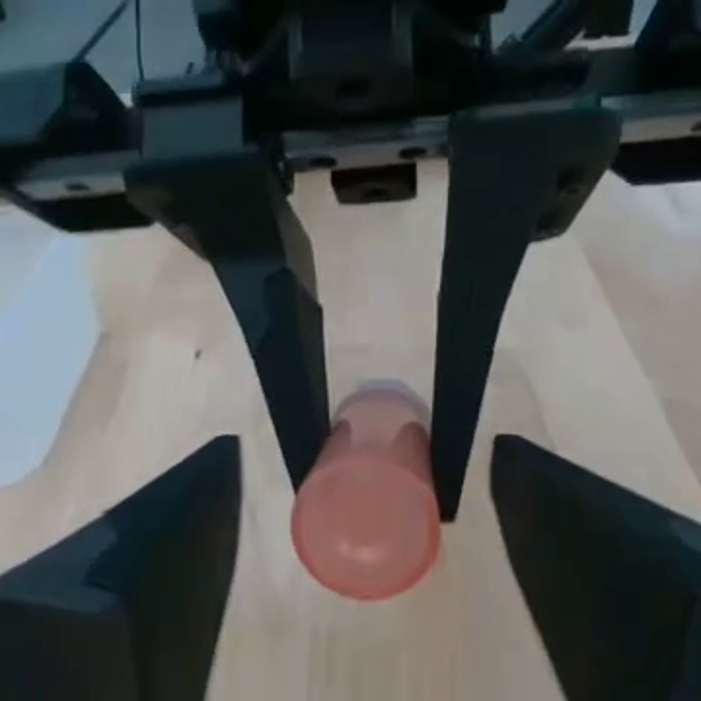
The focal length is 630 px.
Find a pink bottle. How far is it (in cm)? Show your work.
Pixel: (367, 526)
Edge pixels: (298, 490), (433, 490)
Size in pixels = 433 - 298 = 135 px
Actual size ≈ 2.1 cm
Depth = focal length · actual size / size in pixels = 630 · 2.1 / 135 = 9.8 cm
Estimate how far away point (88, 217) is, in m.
0.176
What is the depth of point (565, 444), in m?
0.244
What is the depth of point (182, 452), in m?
0.265
